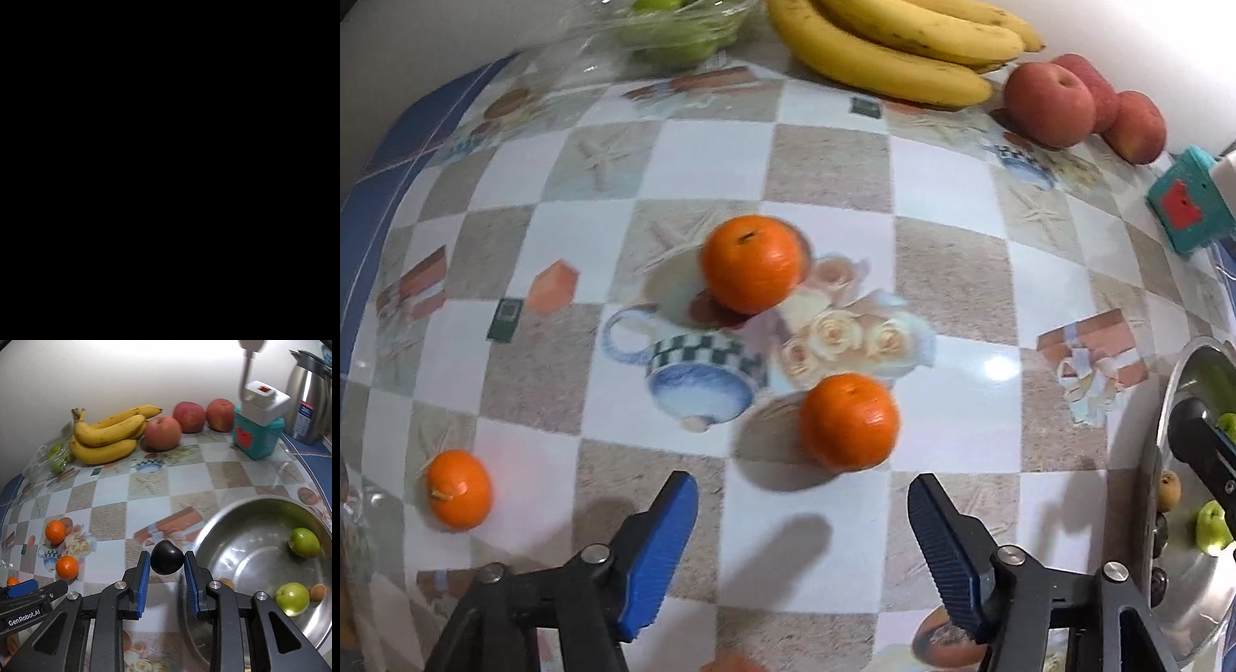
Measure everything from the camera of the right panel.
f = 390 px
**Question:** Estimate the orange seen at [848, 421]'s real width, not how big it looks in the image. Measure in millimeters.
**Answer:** 36

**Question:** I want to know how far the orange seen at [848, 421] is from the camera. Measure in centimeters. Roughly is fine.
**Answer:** 13

